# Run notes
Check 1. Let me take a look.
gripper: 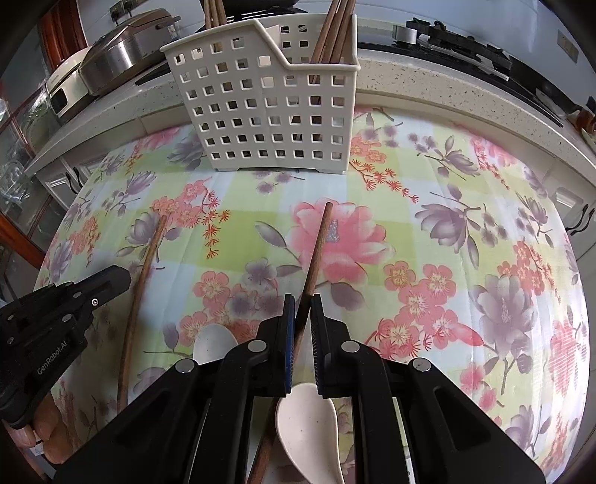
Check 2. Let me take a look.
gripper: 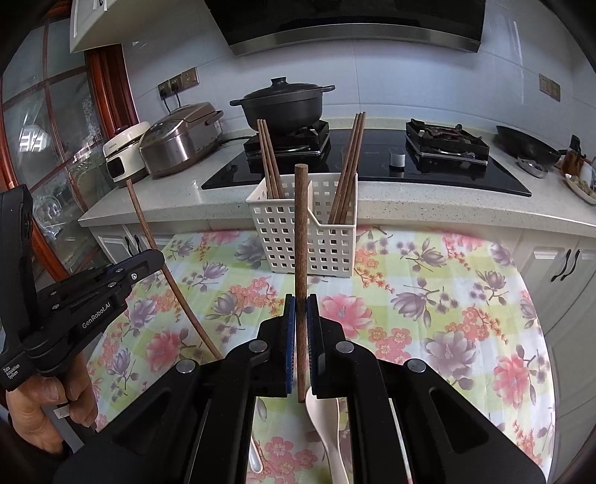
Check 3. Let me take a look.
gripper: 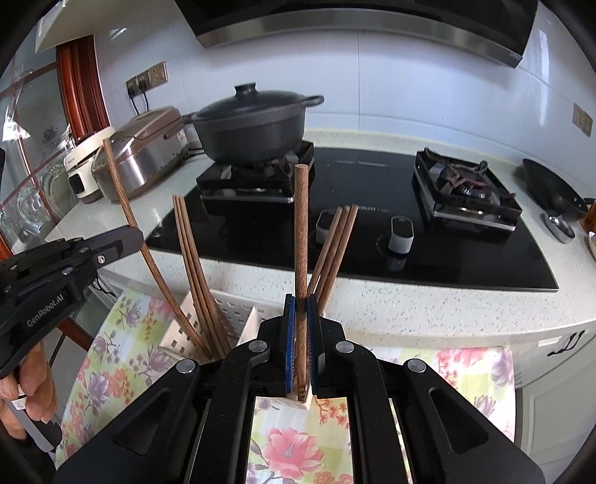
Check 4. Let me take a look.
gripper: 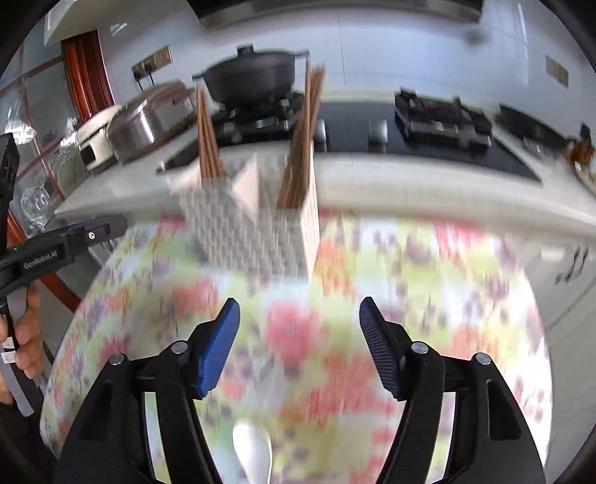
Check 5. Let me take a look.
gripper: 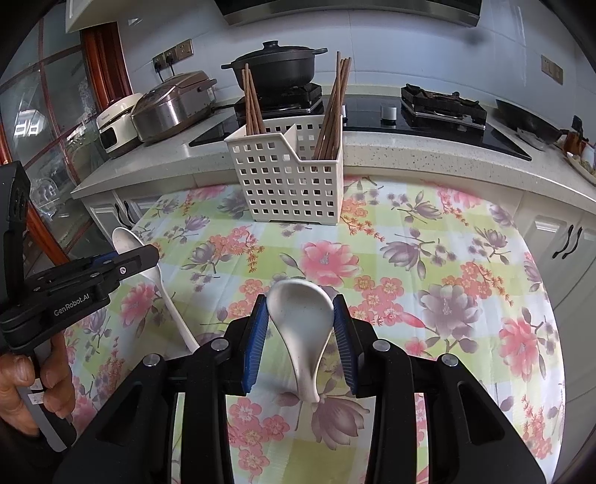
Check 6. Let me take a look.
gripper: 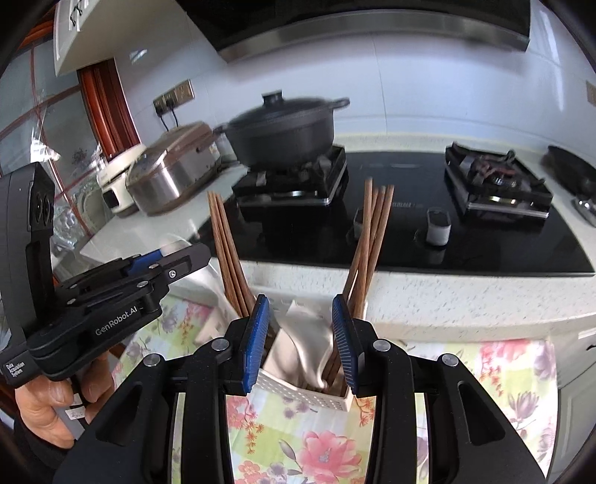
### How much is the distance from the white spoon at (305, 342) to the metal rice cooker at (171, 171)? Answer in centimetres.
59.4 centimetres

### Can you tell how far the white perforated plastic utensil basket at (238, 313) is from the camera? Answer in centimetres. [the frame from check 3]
23.7 centimetres

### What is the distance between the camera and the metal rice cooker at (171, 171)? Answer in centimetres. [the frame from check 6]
55.5 centimetres

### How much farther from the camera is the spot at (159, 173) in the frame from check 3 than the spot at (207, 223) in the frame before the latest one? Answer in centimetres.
16.8 centimetres

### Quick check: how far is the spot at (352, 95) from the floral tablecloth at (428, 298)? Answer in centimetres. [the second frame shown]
78.1 centimetres

